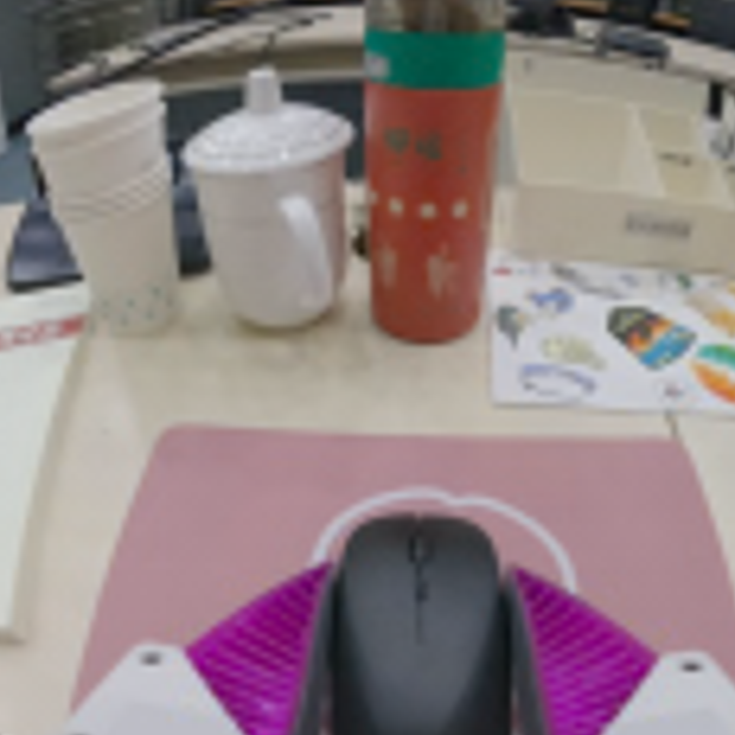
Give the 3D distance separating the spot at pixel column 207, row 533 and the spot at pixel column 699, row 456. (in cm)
23.3
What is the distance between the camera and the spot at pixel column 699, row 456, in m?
0.238
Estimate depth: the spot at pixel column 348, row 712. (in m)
0.120
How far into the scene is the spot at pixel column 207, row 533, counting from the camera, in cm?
22.3
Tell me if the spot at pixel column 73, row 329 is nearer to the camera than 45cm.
yes
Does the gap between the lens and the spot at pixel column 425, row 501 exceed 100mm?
yes
